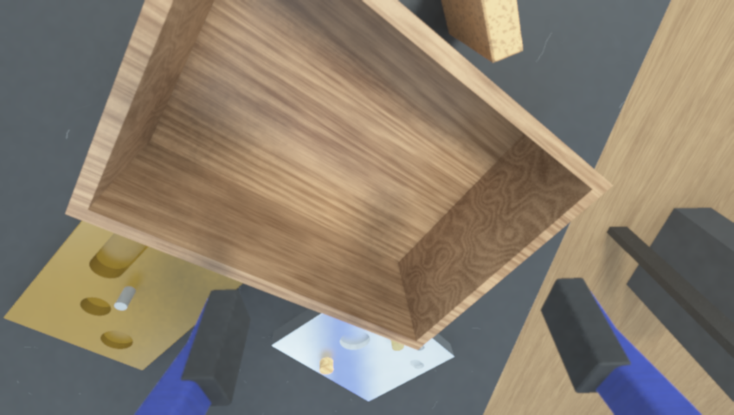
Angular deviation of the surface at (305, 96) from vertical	90°
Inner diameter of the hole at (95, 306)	0.022 m
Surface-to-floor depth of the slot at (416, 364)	0.004 m
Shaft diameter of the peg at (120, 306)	0.009 m
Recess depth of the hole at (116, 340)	0.006 m
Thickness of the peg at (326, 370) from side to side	0.013 m
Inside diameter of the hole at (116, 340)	0.025 m
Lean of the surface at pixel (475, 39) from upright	0°
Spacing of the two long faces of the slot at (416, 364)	0.010 m
